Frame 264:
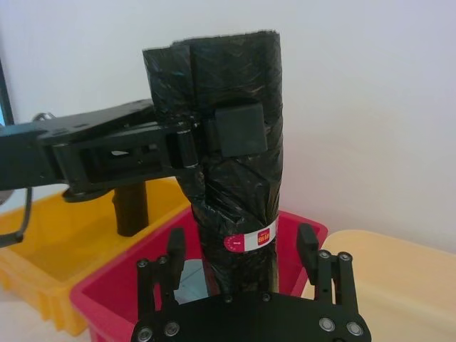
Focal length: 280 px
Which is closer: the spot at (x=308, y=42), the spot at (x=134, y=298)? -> The spot at (x=134, y=298)
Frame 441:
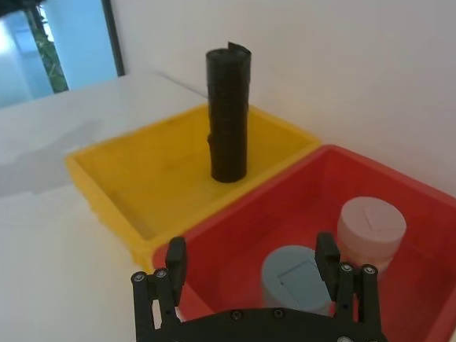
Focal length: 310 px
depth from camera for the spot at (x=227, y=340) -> 0.101 metres
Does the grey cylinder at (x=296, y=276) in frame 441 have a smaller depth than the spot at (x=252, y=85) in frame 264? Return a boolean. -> False
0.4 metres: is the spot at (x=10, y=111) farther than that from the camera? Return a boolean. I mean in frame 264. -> True
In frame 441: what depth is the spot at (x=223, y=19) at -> 0.505 metres
